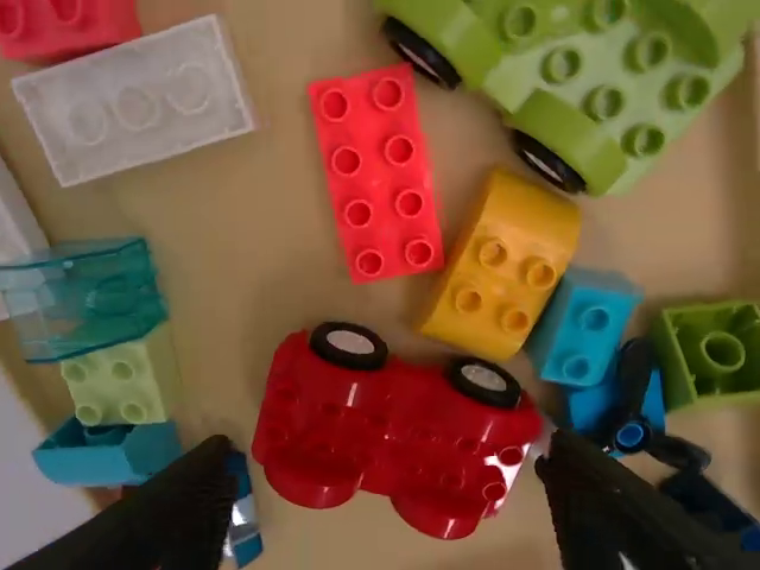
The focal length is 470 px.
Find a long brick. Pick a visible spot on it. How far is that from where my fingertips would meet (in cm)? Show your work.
Where the fingertips would meet: pixel (392, 457), depth ≈ 9.5 cm
Long brick: pixel (378, 178), depth ≈ 14.4 cm
Forward = object depth − fingertip depth = 14.4 − 9.5 = 4.9 cm
Right of the fingertips ≈ -0.4 cm
Down from the fingertips ≈ -6.9 cm
Distance = √(forward² + right² + down²) = √(4.9² + (-0.4)² + (-6.9)²) = 8.5 cm
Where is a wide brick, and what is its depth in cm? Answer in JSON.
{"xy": [137, 100], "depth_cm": 13.7}
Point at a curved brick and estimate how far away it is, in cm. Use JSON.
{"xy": [499, 263], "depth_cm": 14.2}
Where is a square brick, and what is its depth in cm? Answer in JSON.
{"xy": [120, 374], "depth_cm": 16.0}
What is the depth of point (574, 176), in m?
0.131
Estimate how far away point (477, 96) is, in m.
0.145
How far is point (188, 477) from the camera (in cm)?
7.5
